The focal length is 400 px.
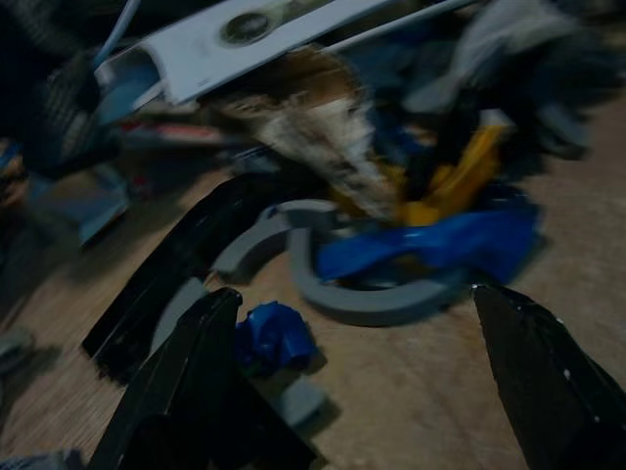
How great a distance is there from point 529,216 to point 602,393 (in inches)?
3.01

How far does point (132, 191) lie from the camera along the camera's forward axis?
0.204 metres

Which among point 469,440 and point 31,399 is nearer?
point 469,440

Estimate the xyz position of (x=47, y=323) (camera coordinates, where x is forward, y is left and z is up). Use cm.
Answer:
(16.2, 11.1, -3.4)

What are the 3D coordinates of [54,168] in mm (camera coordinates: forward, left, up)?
(157, 106, 29)

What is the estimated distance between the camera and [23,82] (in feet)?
0.511

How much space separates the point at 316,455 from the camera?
0.355 feet

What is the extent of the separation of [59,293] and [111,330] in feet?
0.196

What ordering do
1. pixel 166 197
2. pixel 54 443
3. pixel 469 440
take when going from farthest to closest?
pixel 166 197
pixel 54 443
pixel 469 440

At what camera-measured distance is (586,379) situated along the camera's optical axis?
0.223ft

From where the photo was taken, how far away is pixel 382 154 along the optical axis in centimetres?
16.2

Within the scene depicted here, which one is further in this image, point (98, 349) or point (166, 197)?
point (166, 197)

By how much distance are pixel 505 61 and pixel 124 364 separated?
0.583 feet

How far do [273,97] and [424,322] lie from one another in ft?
0.360

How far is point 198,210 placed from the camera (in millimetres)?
159

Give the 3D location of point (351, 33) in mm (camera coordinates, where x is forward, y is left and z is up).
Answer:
(167, -14, 88)

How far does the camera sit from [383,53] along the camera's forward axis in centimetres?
20.3

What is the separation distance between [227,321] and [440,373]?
6.4cm

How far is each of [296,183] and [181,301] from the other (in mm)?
68

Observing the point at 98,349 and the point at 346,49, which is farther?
the point at 346,49

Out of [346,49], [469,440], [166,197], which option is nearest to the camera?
[469,440]

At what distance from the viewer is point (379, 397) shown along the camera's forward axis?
11.5 cm

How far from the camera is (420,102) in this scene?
186mm
